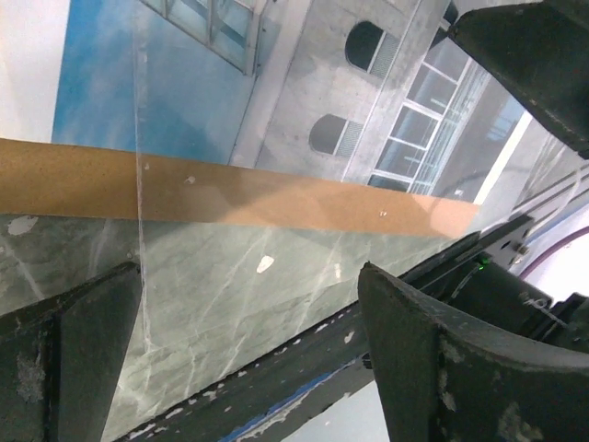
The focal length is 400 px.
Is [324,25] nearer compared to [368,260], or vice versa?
[324,25]

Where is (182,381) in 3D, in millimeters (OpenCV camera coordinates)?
(-58, 83, 201)

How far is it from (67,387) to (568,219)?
549 mm

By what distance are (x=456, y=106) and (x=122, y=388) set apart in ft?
0.720

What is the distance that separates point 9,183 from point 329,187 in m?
0.127

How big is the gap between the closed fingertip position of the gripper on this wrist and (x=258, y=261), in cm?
4.1

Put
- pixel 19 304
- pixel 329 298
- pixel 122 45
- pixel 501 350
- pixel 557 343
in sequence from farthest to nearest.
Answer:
pixel 557 343, pixel 329 298, pixel 19 304, pixel 122 45, pixel 501 350

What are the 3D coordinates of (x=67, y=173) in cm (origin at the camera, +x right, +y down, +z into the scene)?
(-6.7, -1.4, 11.1)

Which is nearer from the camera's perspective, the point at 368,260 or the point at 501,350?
the point at 501,350

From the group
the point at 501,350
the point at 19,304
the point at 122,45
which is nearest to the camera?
the point at 501,350

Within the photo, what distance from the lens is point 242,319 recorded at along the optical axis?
0.674 ft

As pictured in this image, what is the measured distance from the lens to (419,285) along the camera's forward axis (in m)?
0.310

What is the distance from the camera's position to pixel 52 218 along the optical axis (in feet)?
0.387

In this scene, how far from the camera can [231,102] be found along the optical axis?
133mm

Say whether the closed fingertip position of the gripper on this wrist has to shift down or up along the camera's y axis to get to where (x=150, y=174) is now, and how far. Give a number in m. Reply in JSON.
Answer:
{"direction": "up", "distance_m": 0.034}

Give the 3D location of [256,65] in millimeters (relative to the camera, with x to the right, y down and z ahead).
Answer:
(-13, -52, 132)

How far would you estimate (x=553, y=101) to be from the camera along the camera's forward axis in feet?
0.571

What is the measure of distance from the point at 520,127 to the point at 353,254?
0.491 feet

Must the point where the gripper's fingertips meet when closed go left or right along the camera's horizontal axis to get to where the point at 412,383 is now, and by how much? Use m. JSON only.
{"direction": "right", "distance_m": 0.046}

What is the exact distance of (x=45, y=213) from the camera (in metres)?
0.113

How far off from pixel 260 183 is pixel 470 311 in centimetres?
23.9

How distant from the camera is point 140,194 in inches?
5.07

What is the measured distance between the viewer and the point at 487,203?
0.314 metres

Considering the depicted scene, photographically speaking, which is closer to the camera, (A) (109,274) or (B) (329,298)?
(A) (109,274)

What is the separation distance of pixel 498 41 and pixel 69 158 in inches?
6.99

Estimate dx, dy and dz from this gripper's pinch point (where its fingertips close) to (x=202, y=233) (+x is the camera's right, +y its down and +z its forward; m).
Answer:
(-0.019, -0.013, 0.010)

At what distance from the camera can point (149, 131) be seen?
11.9 cm
